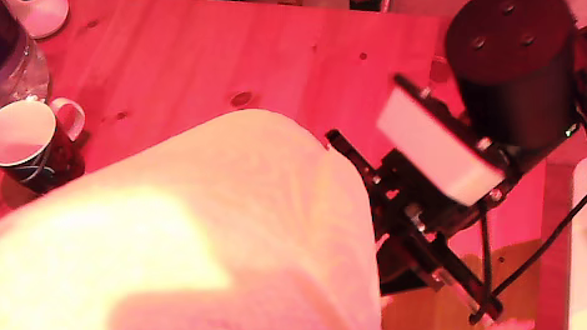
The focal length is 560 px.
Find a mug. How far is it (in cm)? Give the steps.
Pixel: (25, 141)
Edge pixels: (31, 96), (31, 189)
Span in pixels = 189 - 96 = 93 px
True span ~ 9.8 cm
Depth = focal length * true span / span in pixels = 560 * 9.8 / 93 = 59.0 cm
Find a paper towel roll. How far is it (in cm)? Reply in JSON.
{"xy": [216, 250], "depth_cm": 8.8}
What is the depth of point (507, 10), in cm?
28.7
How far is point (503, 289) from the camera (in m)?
0.525
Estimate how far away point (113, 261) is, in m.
0.088
